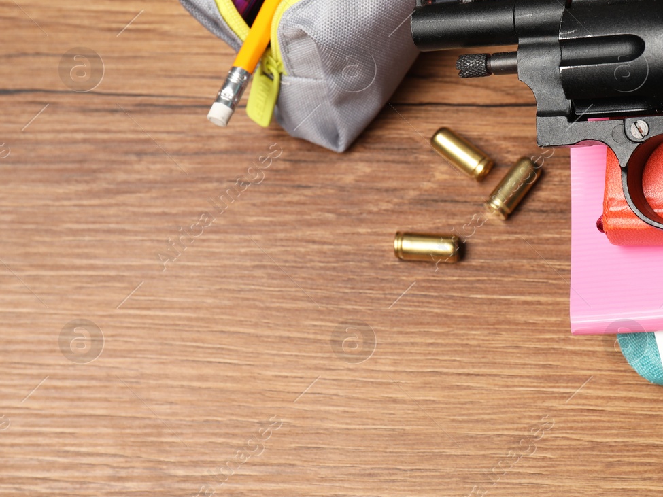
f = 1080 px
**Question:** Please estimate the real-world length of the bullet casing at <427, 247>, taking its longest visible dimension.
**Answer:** Approximately 23 mm.

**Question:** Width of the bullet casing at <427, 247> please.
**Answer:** Approximately 9 mm.

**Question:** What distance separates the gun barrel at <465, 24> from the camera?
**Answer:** Approximately 337 mm.

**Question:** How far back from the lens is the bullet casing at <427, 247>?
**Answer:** Approximately 387 mm.

